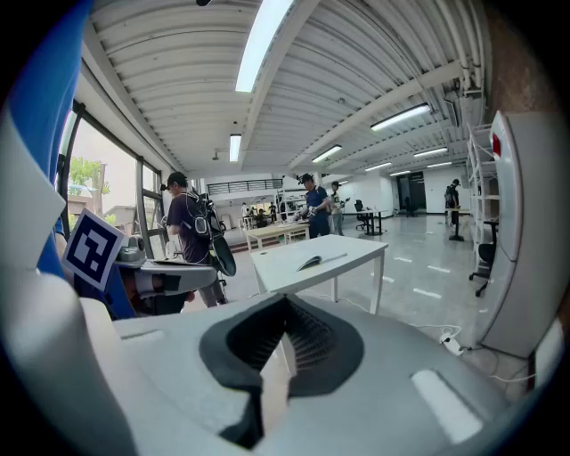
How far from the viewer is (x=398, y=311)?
1000 mm

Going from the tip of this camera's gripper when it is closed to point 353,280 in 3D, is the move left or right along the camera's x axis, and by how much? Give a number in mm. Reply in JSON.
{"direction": "right", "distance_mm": 939}

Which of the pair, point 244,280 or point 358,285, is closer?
point 358,285

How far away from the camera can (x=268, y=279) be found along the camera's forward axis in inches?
22.48

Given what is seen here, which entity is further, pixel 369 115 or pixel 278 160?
pixel 278 160

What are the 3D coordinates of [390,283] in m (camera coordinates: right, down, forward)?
(1.397, 0.755, 1.466)

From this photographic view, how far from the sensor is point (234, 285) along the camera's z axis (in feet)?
6.85

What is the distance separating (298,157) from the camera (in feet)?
13.91

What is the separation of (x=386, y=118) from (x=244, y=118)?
8.617ft

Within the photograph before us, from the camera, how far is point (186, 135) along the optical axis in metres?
2.01

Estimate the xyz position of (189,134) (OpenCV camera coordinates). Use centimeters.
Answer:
(-194.9, -187.3, 199.5)

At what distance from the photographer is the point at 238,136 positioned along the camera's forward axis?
2.06 meters

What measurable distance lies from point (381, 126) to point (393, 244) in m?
2.58

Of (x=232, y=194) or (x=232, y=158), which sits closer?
(x=232, y=158)

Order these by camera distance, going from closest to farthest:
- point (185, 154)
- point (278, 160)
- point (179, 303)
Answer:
point (179, 303) < point (185, 154) < point (278, 160)

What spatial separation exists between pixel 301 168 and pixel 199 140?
148.94 inches

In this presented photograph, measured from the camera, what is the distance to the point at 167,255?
7.999ft

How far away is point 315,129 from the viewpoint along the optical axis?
8.967 feet

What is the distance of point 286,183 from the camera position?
5567 mm

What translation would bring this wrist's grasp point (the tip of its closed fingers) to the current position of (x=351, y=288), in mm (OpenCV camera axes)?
(837, 726, 1441)

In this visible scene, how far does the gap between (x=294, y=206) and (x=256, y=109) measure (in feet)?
11.65

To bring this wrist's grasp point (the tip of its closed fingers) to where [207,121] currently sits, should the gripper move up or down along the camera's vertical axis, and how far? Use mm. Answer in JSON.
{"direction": "up", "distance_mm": 1969}

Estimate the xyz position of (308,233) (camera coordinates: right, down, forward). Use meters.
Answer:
(0.405, 0.113, 2.475)

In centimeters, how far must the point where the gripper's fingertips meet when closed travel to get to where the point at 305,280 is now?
45.8

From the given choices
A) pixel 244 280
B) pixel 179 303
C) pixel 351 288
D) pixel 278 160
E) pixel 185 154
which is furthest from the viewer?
pixel 278 160

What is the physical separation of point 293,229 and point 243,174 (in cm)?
338.8

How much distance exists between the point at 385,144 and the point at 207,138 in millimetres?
4894
